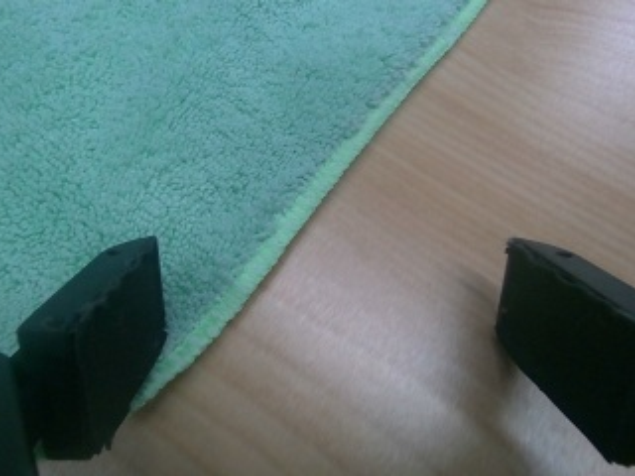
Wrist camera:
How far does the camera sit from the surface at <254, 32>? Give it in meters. 0.132 metres
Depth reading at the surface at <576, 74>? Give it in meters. 0.139 metres
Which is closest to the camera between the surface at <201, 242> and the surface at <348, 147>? The surface at <201, 242>
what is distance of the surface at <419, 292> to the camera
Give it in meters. 0.107 metres
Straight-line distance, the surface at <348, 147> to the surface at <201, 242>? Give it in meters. 0.052 metres
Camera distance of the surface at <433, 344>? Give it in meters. 0.101 metres
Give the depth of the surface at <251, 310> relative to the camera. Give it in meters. 0.103 metres
